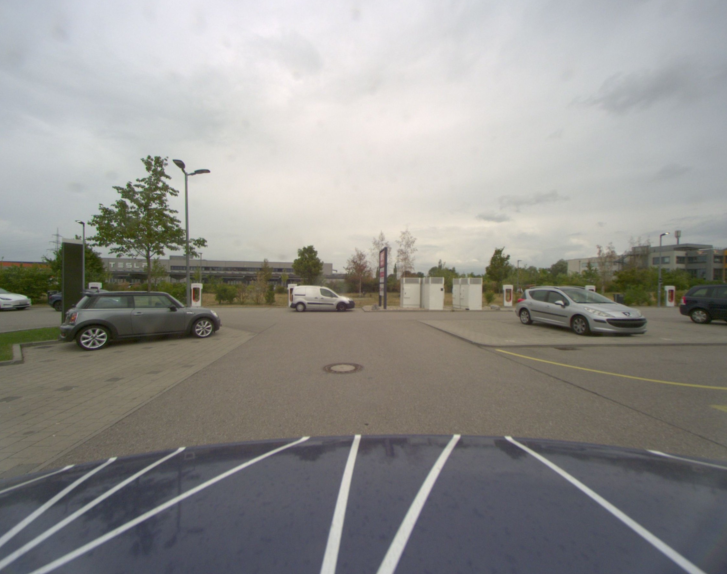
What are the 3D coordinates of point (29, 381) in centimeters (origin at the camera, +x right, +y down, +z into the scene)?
(-602, 170, 516)

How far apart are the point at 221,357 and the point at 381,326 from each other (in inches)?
249

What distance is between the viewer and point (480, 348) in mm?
7523

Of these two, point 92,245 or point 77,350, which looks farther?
point 92,245

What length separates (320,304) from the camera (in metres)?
19.4

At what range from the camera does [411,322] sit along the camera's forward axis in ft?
43.7

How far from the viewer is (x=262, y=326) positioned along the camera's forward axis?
12.0 m

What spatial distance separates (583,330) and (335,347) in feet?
24.7

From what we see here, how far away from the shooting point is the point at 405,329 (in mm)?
11010

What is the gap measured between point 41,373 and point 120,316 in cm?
200

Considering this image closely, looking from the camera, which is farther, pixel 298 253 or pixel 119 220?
pixel 298 253

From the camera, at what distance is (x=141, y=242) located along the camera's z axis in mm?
9561

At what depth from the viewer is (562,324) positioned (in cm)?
968

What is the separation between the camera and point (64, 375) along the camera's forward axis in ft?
18.0

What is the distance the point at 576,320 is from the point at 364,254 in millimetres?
31005

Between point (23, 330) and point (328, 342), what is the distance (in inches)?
452

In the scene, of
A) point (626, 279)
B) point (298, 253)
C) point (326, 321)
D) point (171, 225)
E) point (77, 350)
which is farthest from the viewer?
point (626, 279)

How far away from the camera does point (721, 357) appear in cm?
687

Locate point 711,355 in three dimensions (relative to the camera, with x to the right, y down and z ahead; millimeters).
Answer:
(8326, 1638, 7146)

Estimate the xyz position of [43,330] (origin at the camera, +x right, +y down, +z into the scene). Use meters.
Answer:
(-11.68, 1.61, 10.48)

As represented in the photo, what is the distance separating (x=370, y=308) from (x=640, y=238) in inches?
1994

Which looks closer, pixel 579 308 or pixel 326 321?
pixel 579 308

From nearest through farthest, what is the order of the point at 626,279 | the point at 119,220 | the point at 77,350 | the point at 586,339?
1. the point at 77,350
2. the point at 586,339
3. the point at 119,220
4. the point at 626,279
